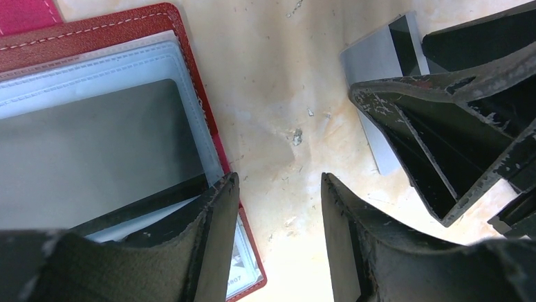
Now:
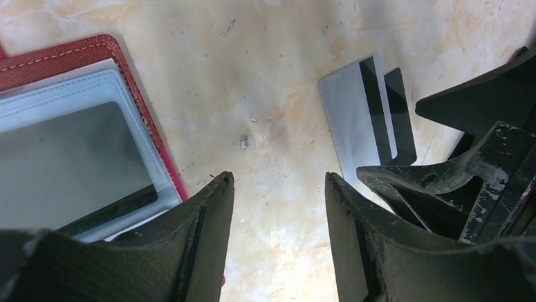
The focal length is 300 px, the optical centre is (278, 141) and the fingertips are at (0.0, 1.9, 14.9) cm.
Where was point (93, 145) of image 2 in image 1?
[146, 126]
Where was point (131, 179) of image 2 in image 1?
[180, 167]
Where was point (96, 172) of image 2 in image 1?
[146, 156]
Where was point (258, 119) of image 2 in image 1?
[315, 113]
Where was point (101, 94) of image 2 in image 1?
[158, 70]
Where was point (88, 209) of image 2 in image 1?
[136, 196]
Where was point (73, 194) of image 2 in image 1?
[123, 178]
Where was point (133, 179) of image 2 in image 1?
[183, 167]
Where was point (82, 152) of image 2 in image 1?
[135, 132]
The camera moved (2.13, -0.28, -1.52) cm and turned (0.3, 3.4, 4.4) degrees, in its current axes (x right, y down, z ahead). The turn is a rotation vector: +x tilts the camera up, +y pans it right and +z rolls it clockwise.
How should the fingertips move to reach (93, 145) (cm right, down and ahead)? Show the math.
In image 1: (146, 126)
Lens distortion: small
With the camera's turn undone = (146, 126) rotated by (-0.3, -3.4, -4.4) degrees = (123, 138)
Parallax in x = 123 - 93 = 30 px
Pixels from centre = 123 - 278 = -155 px
Depth = (focal length × move right - pixels from centre × move ahead) / parallax = (300 × 2.13 - (-155) × (-1.52)) / 30 = (639 - 235.6) / 30 = 403.4 / 30 = 13.4 cm
Right of the camera = (x - centre x) × depth / focal length = (93 - 278) × 13.4 / 300 = -8.3 cm
Down from the camera = (y - centre y) × depth / focal length = (145 - 141) × 13.4 / 300 = 0.2 cm
Offset = (right, down, depth) - fingertips = (-8.3, 0.2, 13.4) - (0.0, 1.9, 14.9) = (-8.3, -1.7, -1.5) cm
Would closing now pinch that exact spot? no
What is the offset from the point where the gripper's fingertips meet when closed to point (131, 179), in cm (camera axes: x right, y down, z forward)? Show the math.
In image 1: (180, 167)
Lens distortion: small
With the camera's turn undone = (180, 167) rotated by (-0.3, -3.4, -4.4) degrees = (162, 177)
Parallax in x = 162 - 131 = 31 px
Pixels from centre = 162 - 278 = -116 px
Depth = (focal length × move right - pixels from centre × move ahead) / parallax = (300 × 2.13 - (-116) × (-1.52)) / 31 = (639 - 176.32) / 31 = 462.68 / 31 = 14.9 cm
Right of the camera = (x - centre x) × depth / focal length = (131 - 278) × 14.9 / 300 = -7.3 cm
Down from the camera = (y - centre y) × depth / focal length = (179 - 141) × 14.9 / 300 = 1.9 cm
Offset = (right, down, depth) - fingertips = (-7.3, 1.9, 14.9) - (0.0, 1.9, 14.9) = (-7.3, 0.0, 0.0) cm
Would closing now pinch that exact spot? no
